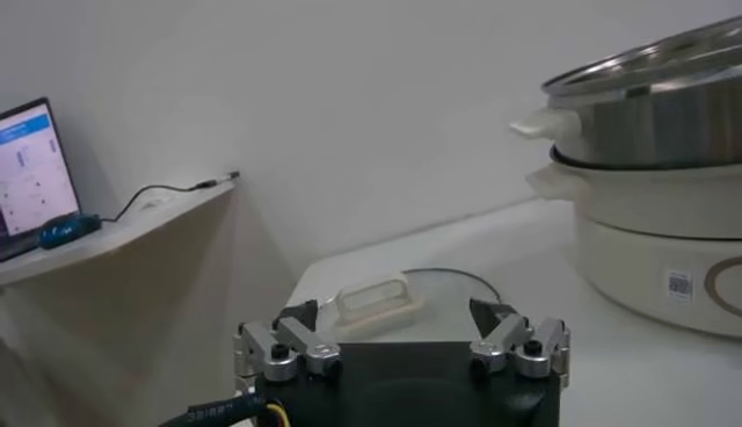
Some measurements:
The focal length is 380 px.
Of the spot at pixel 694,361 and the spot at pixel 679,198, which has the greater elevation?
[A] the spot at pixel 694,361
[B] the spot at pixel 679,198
[B]
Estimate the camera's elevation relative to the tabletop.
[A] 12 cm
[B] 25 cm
[B]
